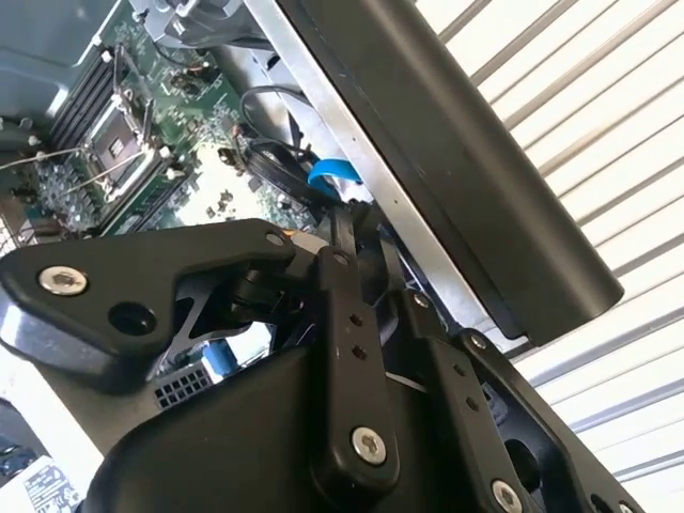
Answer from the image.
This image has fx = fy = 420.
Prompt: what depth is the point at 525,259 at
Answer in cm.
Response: 13.4

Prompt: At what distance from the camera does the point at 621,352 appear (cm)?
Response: 28.1

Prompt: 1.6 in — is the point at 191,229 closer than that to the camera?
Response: no

